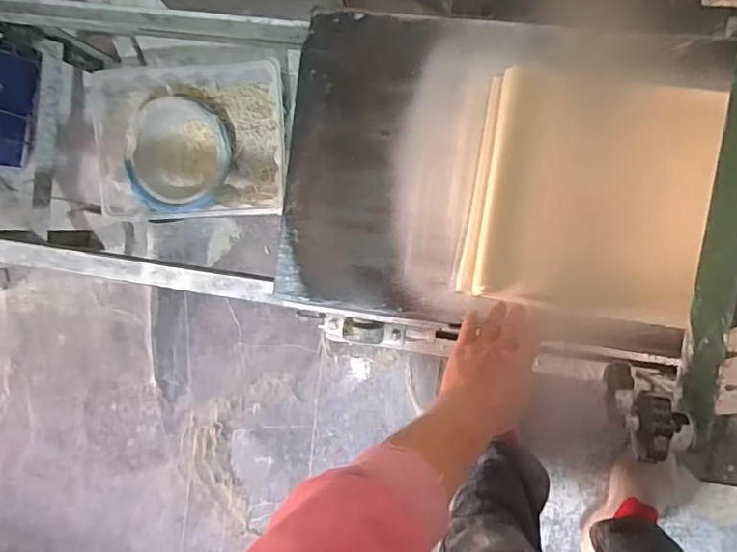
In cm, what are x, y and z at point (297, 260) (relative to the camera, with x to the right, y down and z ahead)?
(-9.1, -2.0, 71.6)

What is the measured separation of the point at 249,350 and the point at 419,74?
74.2 centimetres

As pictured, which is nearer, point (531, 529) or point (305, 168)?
point (305, 168)

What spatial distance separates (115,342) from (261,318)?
1.149 ft

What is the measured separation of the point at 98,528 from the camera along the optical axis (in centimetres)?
130.2

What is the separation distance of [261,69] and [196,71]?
0.14 metres

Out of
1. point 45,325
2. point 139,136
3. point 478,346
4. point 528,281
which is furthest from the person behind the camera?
point 45,325

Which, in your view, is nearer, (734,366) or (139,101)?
(734,366)

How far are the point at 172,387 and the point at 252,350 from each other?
20.2 centimetres

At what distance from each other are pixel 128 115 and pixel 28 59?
0.23 meters

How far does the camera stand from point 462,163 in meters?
0.67

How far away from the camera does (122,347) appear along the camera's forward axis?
127.4cm

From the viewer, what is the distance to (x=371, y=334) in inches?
35.34

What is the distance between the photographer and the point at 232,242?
3.930 ft

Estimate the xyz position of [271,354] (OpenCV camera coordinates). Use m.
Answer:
(-0.206, 0.168, 1.200)

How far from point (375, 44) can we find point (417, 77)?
6.6 cm

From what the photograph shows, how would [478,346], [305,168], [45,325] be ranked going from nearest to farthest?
[478,346]
[305,168]
[45,325]

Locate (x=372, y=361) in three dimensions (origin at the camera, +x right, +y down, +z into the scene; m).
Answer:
(0.008, 0.178, 1.165)

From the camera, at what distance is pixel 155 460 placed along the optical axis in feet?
4.17

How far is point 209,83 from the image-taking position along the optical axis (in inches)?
44.75

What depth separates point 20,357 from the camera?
51.99 inches

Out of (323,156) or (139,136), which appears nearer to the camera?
(323,156)

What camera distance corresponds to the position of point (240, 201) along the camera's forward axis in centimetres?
116.7
